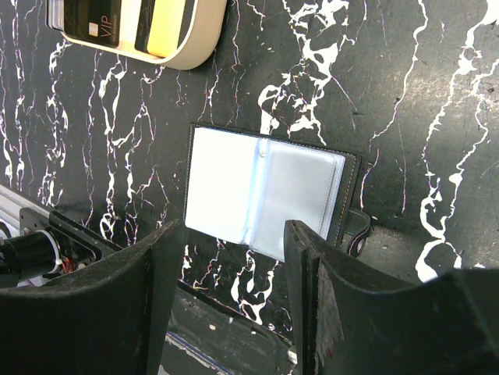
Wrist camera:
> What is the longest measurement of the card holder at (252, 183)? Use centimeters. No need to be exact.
15 cm
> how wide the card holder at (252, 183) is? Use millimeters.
100 mm
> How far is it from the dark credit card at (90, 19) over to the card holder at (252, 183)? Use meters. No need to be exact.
0.23 m
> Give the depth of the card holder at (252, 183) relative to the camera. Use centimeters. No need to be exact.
26 cm
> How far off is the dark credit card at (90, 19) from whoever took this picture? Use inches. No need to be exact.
12 in
